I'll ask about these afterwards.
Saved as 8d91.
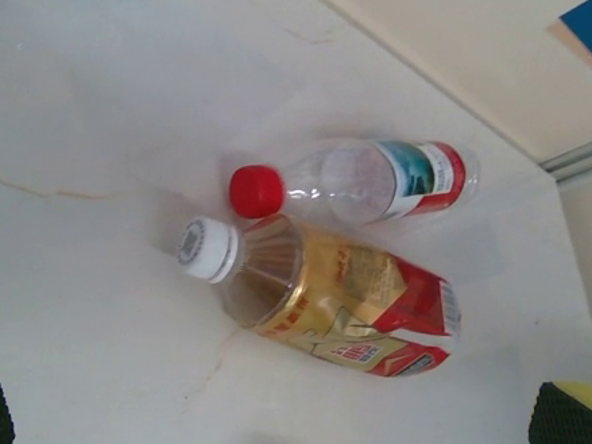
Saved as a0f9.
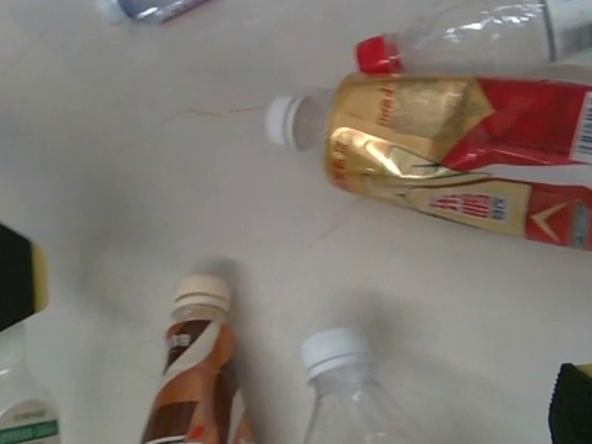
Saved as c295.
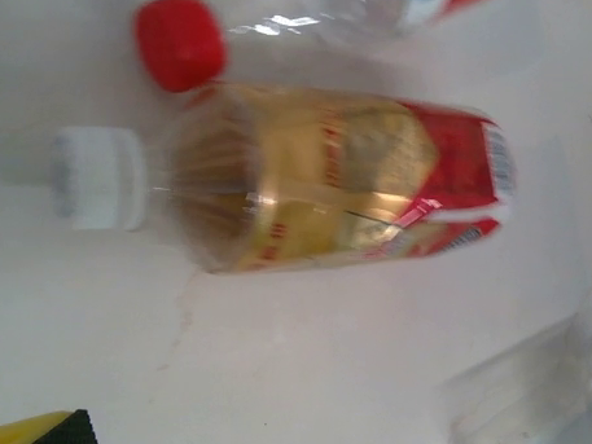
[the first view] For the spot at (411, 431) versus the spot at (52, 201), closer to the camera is the spot at (52, 201).
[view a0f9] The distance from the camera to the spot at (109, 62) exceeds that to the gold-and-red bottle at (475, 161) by 20.8 cm.
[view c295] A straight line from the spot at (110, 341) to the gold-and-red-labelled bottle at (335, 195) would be 9.2 cm long.
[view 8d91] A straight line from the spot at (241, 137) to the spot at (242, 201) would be 6.6 cm long.
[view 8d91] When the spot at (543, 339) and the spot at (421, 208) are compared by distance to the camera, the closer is the spot at (421, 208).
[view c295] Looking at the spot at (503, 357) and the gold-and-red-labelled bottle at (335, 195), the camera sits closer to the gold-and-red-labelled bottle at (335, 195).
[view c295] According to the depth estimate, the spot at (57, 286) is 17.3 cm from the camera.
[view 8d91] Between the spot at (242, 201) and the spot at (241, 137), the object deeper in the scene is the spot at (241, 137).
